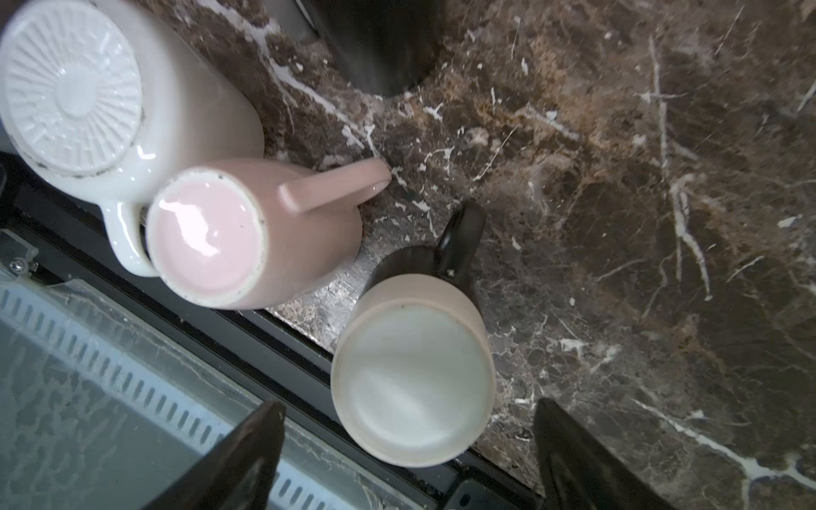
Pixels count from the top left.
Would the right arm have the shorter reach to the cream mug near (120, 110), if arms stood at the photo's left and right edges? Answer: no
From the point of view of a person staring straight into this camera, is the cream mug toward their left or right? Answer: right
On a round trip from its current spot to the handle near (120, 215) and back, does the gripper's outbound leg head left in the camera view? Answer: yes
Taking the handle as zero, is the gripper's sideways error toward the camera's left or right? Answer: right
